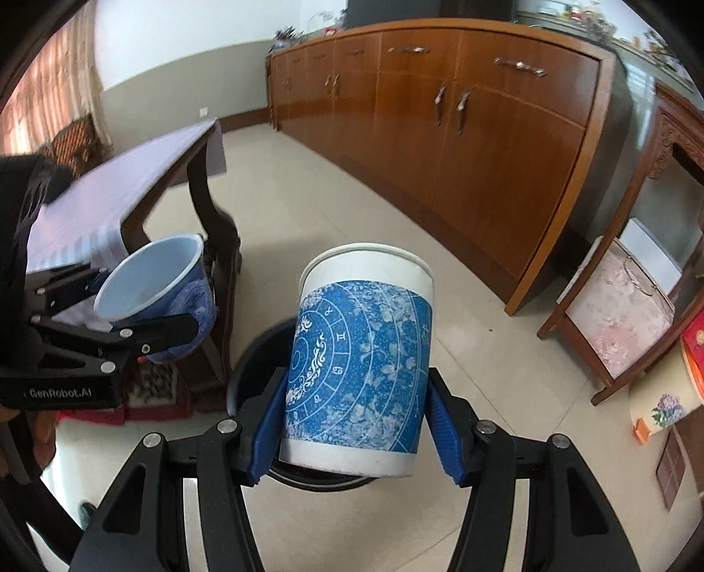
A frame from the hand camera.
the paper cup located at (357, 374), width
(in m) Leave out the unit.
0.051
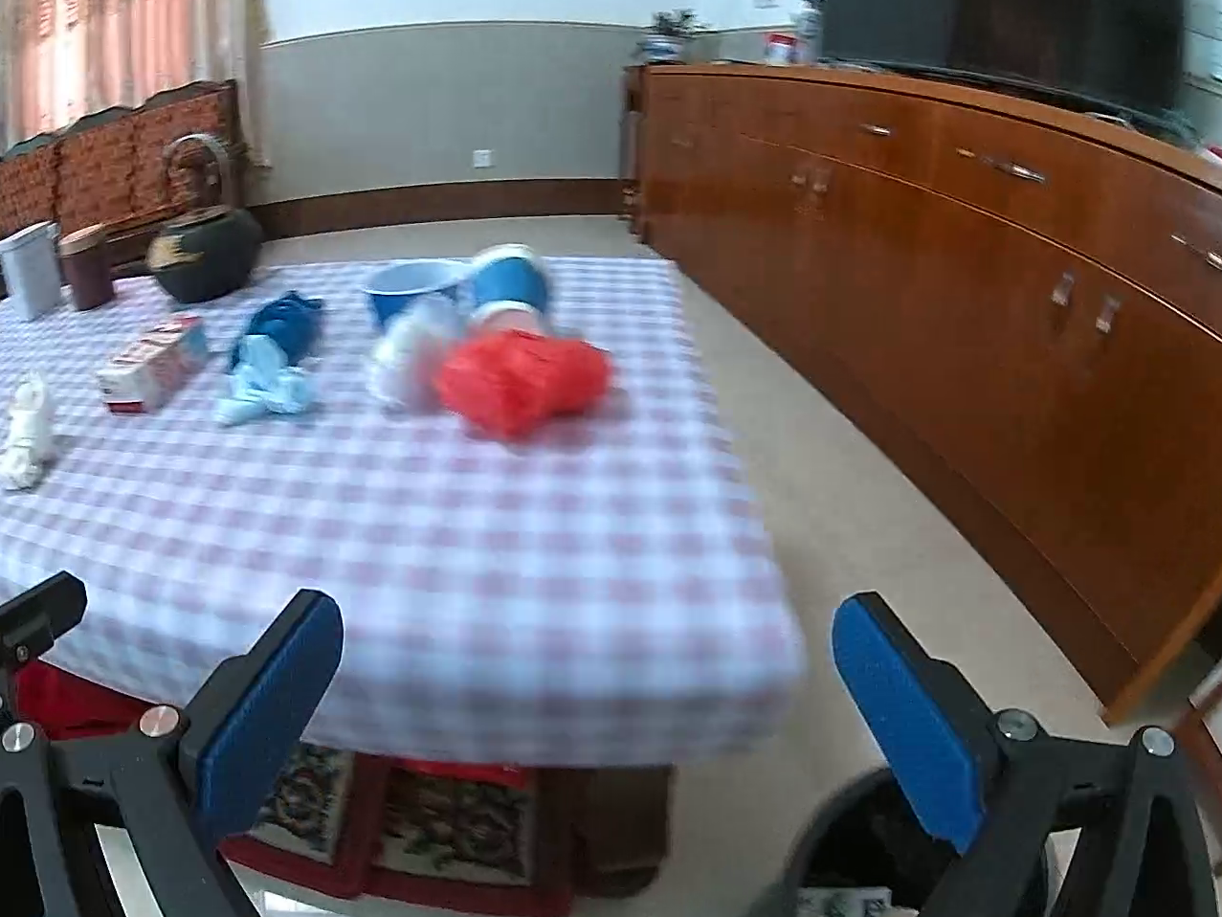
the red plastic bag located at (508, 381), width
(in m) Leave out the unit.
0.061
